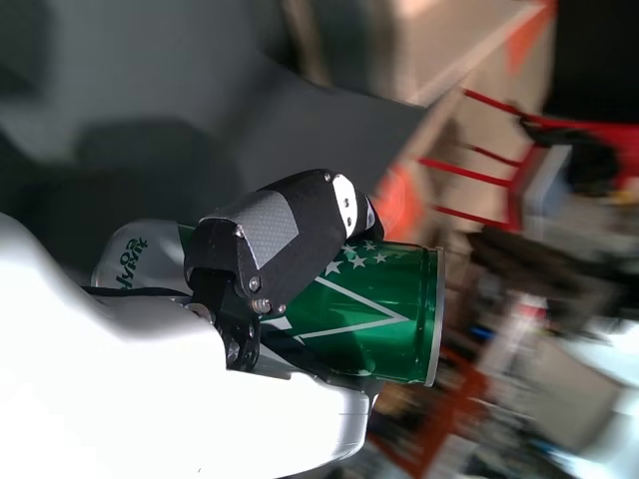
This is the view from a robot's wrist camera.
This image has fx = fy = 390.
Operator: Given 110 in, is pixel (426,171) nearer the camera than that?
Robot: Yes.
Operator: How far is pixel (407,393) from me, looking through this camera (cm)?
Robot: The camera is 156.2 cm from pixel (407,393).
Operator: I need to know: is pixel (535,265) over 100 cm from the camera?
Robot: Yes.
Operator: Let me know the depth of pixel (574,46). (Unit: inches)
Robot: I'd estimate 108.8 in.
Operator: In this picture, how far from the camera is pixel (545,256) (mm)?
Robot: Approximately 2023 mm.
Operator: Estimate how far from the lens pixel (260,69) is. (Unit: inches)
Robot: Roughly 10.7 in.
